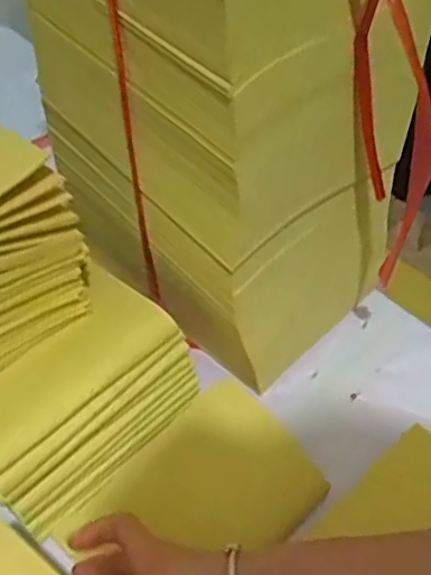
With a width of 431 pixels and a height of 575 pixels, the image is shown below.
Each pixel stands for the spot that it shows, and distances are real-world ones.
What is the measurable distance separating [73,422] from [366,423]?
232 mm

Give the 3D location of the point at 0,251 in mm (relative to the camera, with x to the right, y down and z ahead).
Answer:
(-130, -21, 432)

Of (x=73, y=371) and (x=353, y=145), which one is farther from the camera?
(x=73, y=371)

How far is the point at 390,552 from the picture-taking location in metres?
0.36

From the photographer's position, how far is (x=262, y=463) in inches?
18.85

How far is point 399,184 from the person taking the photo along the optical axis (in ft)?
1.72

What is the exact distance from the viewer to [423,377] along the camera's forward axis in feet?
1.87

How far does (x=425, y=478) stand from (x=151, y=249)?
10.87 inches

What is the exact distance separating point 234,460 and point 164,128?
22.6 cm

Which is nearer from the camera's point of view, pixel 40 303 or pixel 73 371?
pixel 40 303

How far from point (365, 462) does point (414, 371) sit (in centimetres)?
8.8

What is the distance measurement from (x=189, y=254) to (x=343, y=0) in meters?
0.19

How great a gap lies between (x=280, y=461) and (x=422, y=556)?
147 mm

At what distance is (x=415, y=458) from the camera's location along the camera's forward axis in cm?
53.2

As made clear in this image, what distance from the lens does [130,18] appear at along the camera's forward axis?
15.59 inches

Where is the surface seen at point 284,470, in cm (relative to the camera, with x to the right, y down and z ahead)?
(4.8, 12.7, 48.0)

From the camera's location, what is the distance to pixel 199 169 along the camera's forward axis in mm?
420

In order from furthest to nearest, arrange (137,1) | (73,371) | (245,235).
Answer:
(73,371), (245,235), (137,1)

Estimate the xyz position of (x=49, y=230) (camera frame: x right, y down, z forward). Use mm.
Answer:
(-104, -36, 446)

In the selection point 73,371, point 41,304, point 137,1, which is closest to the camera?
point 137,1

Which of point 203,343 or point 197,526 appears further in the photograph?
point 203,343

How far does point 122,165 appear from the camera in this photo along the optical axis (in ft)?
1.63

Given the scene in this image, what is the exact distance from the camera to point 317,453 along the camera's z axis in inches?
21.69
